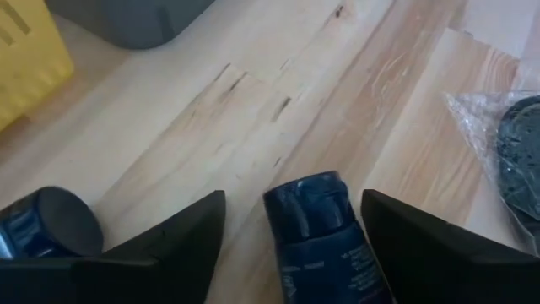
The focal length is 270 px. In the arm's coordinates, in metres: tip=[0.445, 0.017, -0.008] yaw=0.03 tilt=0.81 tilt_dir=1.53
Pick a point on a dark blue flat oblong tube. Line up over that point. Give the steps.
Dark blue flat oblong tube: pixel (325, 232)
Going straight down, the gripper lands at: (297, 202)
Error right in the picture ≈ 0.006 m
Error up in the picture ≈ -0.016 m
Picture right, in the arm's axes = (cos(yaw), sin(yaw)) = (cos(0.03), sin(0.03)) = (1.000, 0.030)
Picture up, in the arm's axes = (-sin(yaw), cos(yaw)) = (-0.030, 1.000)
Move = error right × picture right + error up × picture up = 0.006 × (1.000, 0.030) + (-0.016) × (-0.030, 1.000) = (0.006, -0.016) m
Goal = tip + move = (0.445, 0.017) + (0.006, -0.016) = (0.451, 0.001) m
Length of the move = √(0.006² + (-0.016)²) = 0.017 m
Lined up already (within 0.02 m)? 0.017 < 0.02, so yes
